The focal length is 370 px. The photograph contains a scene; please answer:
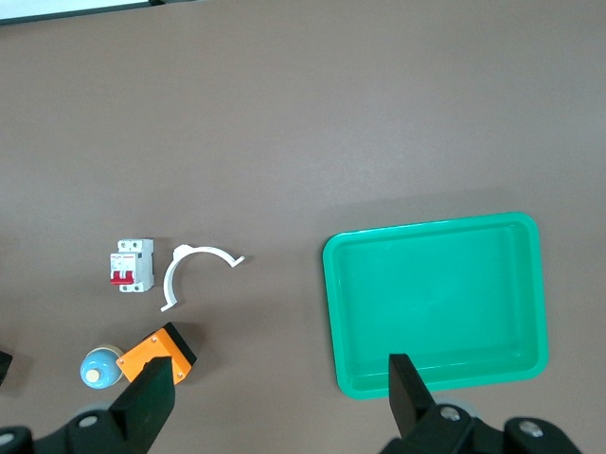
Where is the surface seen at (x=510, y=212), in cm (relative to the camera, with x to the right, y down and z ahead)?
(31.4, -2.5, 55.6)

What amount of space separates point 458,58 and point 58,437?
64.0 cm

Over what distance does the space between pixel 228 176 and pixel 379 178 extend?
23.5 centimetres

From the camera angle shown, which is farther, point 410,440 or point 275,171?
point 275,171

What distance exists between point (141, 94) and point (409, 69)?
0.415 meters

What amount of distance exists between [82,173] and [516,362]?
2.455 feet

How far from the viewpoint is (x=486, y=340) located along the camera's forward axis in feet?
1.932

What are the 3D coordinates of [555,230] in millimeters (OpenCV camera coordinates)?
(399, 3, 579)

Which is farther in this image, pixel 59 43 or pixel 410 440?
pixel 59 43

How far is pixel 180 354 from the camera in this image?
0.547m

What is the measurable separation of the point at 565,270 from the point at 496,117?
10.57 inches

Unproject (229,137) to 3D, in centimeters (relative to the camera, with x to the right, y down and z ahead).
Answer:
(-11.7, -14.1, 56.7)

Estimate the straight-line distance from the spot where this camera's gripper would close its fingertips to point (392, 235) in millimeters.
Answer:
430

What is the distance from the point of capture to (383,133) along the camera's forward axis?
1.864ft

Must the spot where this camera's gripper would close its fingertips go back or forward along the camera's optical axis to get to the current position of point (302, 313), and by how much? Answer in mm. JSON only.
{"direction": "forward", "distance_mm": 421}

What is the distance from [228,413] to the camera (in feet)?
1.952

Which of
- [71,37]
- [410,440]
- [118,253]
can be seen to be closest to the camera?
[410,440]

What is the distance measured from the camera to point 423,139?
0.569 metres

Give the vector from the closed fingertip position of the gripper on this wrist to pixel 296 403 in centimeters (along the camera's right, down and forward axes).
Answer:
(-0.3, 22.6, 43.1)

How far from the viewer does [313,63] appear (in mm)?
561

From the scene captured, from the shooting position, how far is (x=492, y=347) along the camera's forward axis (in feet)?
1.934

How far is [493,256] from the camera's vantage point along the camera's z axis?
580 millimetres

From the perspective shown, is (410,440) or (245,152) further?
(245,152)

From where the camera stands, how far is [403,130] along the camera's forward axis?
568 mm

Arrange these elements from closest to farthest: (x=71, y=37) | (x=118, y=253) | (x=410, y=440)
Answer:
(x=410, y=440) < (x=118, y=253) < (x=71, y=37)

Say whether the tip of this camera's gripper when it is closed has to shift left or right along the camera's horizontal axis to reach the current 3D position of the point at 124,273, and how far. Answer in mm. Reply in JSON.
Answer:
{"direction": "left", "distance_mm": 244}

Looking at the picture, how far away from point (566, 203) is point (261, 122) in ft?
1.635
